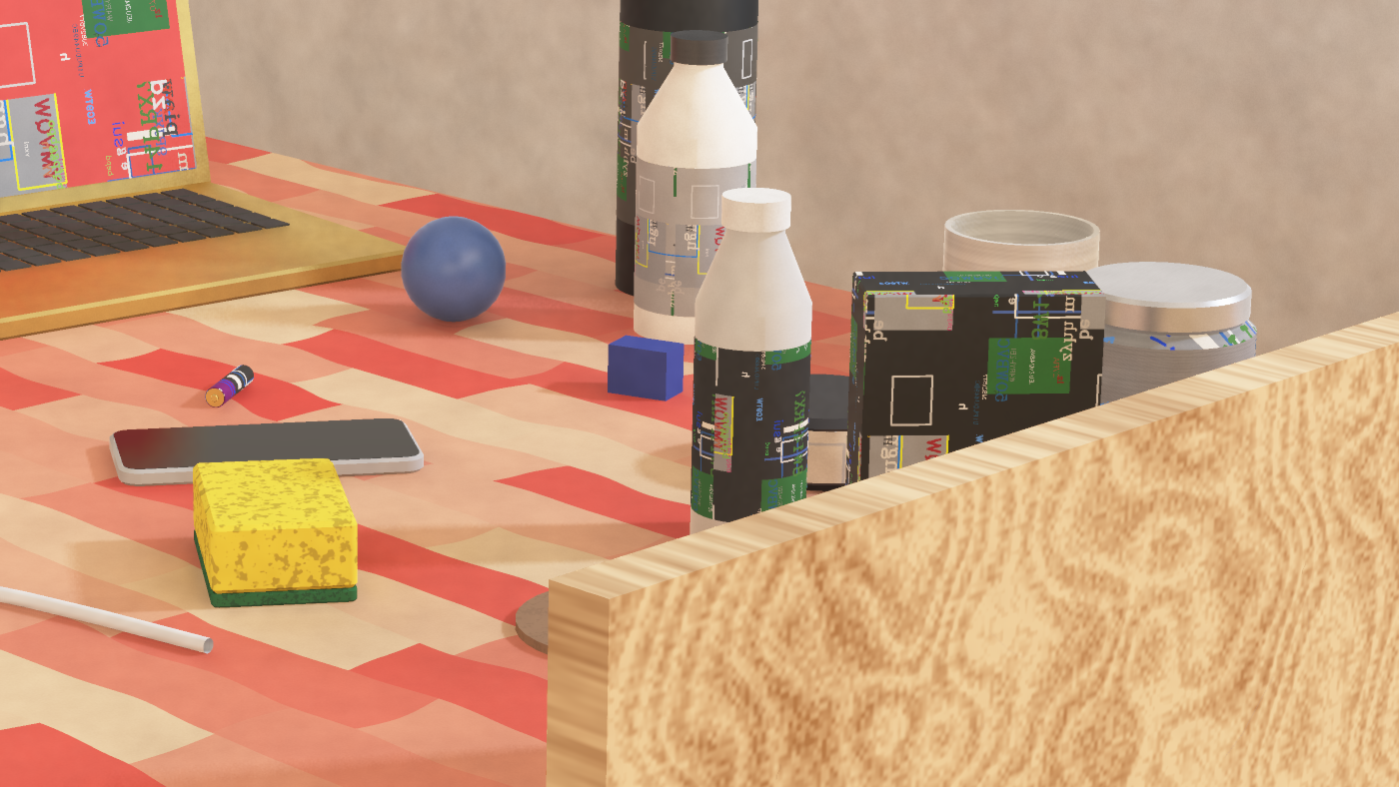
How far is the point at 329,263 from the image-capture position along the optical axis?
2.142 meters

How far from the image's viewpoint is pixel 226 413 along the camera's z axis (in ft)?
6.211

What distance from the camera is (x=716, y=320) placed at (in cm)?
167.4

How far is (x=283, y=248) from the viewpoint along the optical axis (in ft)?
7.125

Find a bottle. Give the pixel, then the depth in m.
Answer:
(750,367), 1.673 m

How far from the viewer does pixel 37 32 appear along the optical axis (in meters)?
2.251

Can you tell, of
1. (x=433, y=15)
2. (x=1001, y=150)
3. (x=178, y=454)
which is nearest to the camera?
(x=178, y=454)

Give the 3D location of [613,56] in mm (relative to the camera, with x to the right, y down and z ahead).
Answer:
(-57, -224, 2563)

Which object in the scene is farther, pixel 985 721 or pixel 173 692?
pixel 173 692

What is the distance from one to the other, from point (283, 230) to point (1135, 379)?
680 mm

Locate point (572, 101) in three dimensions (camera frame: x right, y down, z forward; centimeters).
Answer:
(-8.6, -19.6, 259.7)

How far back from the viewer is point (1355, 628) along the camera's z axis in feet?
3.825

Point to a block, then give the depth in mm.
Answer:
(646, 368), 1932 mm

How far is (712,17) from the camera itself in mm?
2081

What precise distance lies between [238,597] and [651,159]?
486 millimetres

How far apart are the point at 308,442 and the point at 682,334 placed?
0.930 ft

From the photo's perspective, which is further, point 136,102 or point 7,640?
point 136,102

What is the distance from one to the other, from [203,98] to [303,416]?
1008mm

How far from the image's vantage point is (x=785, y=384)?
5.513 feet
